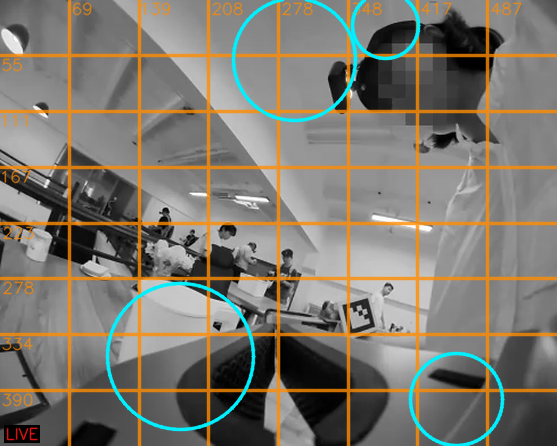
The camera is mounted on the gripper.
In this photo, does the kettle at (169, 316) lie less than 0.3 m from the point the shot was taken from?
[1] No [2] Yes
[2] Yes
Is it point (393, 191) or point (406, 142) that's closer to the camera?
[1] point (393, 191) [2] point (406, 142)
[2] point (406, 142)
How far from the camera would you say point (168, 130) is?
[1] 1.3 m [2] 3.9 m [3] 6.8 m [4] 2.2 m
[2] 3.9 m
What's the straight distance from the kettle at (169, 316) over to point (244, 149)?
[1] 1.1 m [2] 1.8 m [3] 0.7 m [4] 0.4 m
[2] 1.8 m
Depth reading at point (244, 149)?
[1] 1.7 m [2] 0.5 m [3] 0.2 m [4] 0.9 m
[1] 1.7 m
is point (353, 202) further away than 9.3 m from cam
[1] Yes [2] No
[2] No
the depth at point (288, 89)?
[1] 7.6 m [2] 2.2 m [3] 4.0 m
[2] 2.2 m
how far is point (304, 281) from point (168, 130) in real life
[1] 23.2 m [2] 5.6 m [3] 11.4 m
[2] 5.6 m
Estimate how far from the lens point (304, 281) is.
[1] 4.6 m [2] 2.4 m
[1] 4.6 m
